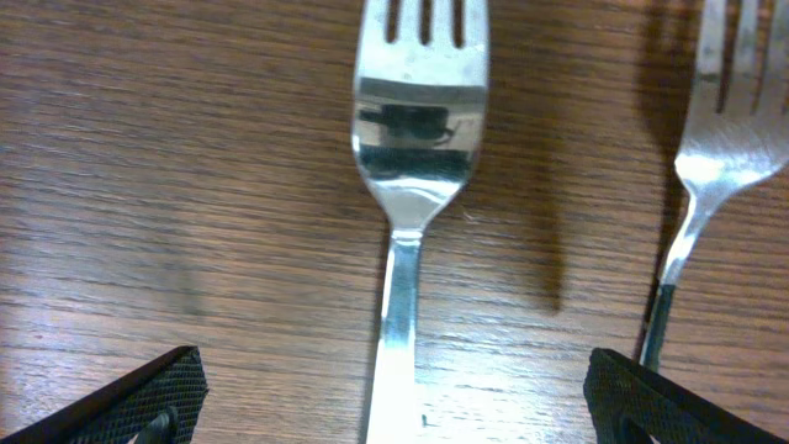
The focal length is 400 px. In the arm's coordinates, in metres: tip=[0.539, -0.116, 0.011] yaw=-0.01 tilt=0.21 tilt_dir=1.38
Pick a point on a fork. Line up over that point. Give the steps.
Fork: pixel (732, 154)
Spot straight below the gripper: (388, 339)
Offset right in the picture: about 0.074 m
Offset up in the picture: about 0.050 m
Picture right, in the arm's axes = (cos(yaw), sin(yaw)) = (cos(-0.01), sin(-0.01)) = (1.000, -0.010)
Picture up, in the arm's axes = (-sin(yaw), cos(yaw)) = (0.010, 1.000)
Move = offset right * picture right + offset up * picture up = 0.074 * (1.000, -0.010) + 0.050 * (0.010, 1.000) = (0.074, 0.049) m
Goal = tip + move = (0.539, -0.116) + (0.074, 0.049) = (0.613, -0.067) m
Length of the move = sqrt(0.074^2 + 0.049^2) = 0.089 m
Already lined up (within 0.02 m)? 0.089 >= 0.02, so no
